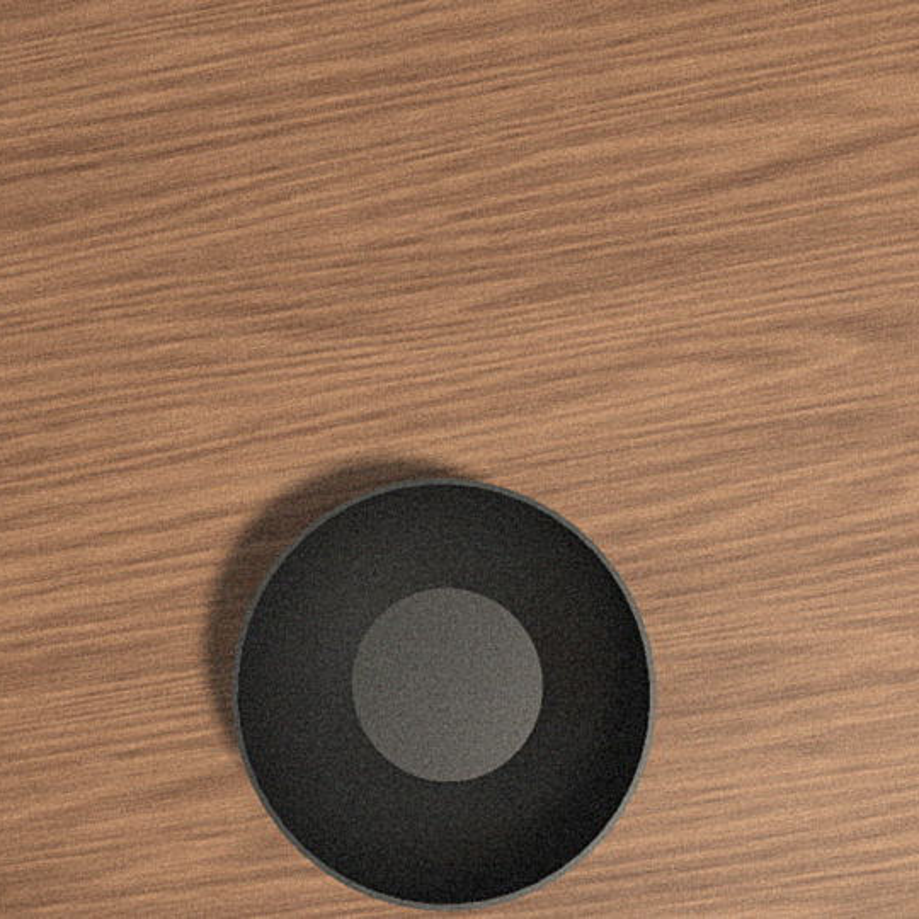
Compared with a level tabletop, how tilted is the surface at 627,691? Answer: 61°
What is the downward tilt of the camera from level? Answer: 81°
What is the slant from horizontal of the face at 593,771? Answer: 54°
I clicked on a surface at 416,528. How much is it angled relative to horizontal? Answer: 51°
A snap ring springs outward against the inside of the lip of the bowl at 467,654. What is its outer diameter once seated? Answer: 12 centimeters
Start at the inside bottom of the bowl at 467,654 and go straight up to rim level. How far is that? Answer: 4 centimeters
